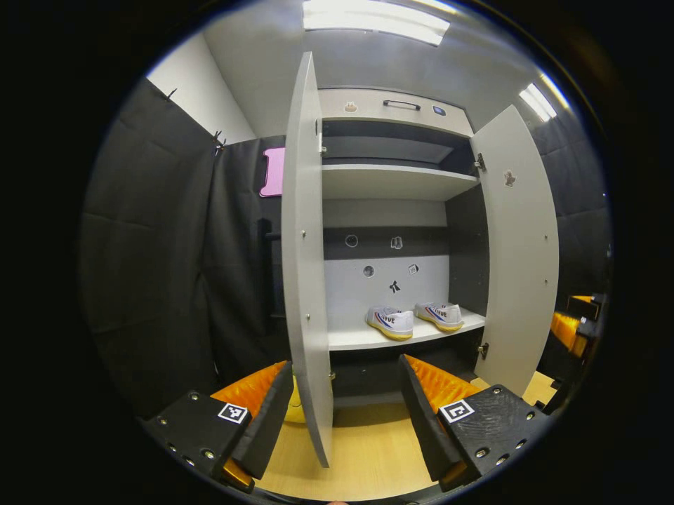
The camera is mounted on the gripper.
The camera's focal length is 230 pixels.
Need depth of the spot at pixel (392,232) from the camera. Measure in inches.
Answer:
29.1 in or so.
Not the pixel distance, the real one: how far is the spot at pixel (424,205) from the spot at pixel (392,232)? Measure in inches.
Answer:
Roughly 6.8 in.
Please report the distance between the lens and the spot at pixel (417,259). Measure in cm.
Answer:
The spot at pixel (417,259) sits about 75.3 cm away.
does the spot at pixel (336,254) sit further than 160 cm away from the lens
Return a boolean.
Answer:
false
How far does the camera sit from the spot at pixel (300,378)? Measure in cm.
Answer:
18.7 cm or so.
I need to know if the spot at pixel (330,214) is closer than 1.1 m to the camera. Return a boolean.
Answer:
true
